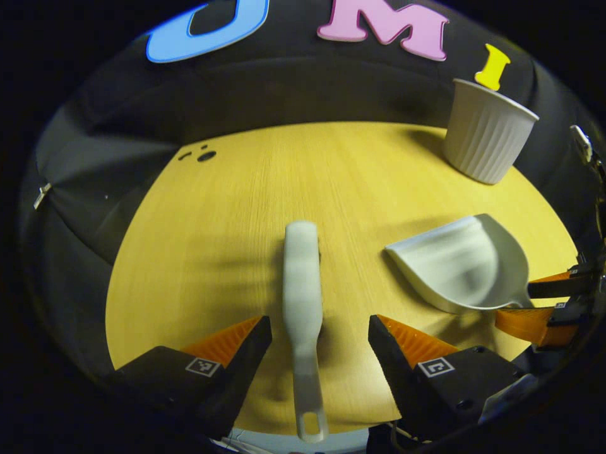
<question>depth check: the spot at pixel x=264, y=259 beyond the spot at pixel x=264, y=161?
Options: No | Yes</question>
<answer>No</answer>
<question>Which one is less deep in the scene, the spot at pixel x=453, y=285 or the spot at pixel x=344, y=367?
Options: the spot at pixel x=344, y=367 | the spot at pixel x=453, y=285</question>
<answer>the spot at pixel x=344, y=367</answer>
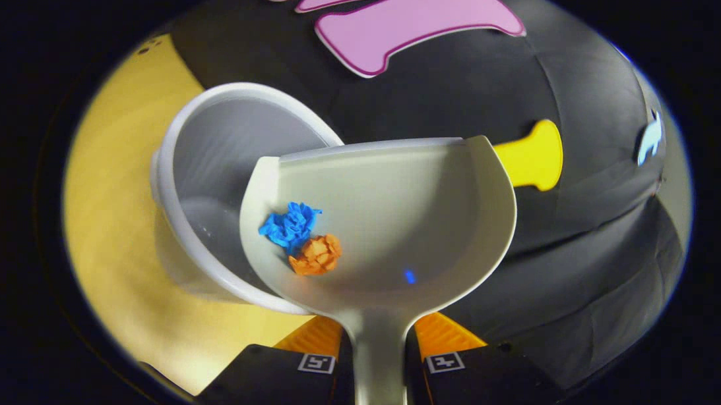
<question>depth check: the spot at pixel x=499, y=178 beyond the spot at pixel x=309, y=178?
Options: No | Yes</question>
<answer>No</answer>
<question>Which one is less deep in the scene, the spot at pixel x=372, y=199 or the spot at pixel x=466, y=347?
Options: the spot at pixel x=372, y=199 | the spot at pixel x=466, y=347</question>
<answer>the spot at pixel x=466, y=347</answer>
